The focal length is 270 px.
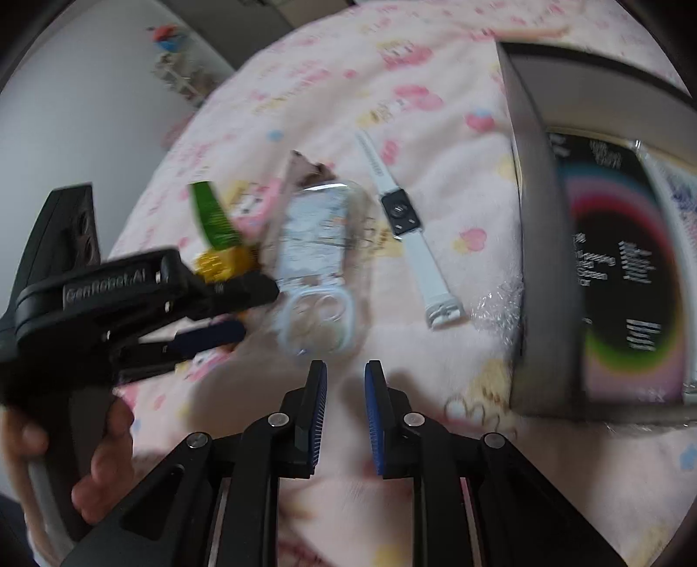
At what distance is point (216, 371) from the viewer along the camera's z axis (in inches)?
7.73

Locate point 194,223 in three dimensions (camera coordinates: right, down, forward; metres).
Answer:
(-0.209, -0.104, 0.324)

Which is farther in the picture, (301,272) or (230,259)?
(230,259)

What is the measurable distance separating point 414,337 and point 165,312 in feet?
0.412

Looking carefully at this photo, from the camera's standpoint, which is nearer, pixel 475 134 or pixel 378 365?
pixel 378 365

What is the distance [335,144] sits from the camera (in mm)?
257

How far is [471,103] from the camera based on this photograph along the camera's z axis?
0.191 meters

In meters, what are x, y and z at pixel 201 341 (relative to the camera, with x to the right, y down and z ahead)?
(-0.097, 0.029, 0.163)

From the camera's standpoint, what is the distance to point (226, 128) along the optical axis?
449mm

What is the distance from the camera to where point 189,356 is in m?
0.153

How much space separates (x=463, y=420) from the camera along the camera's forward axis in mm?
113

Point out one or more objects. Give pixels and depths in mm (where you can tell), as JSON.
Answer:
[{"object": "dark open box", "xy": [536, 226]}, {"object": "white smartwatch", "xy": [403, 226], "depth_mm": 176}, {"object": "pink cartoon-print blanket", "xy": [435, 79], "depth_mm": 225}]

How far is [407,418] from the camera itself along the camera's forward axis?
0.269 ft

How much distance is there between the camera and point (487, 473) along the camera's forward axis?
0.189 feet

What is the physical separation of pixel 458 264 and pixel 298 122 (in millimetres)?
284

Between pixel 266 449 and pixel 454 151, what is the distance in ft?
0.766

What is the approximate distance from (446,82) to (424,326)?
279 millimetres

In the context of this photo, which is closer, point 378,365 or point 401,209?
point 378,365
